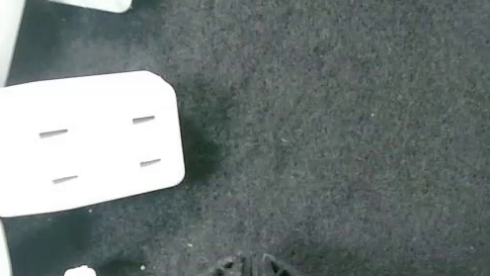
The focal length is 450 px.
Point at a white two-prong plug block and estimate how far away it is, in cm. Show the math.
Position in the image: (62, 143)
Edge pixels: (66, 79), (82, 206)
Span in pixels = √((82 − 66)² + (206 − 79)²) = 128 px
Real span ≈ 3.0 cm
Distance = focal length × real span ÷ span in pixels = 450 × 3.0 ÷ 128 = 10.5 cm
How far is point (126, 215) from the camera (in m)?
0.137
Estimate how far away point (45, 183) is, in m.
0.106
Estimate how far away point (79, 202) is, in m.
0.110
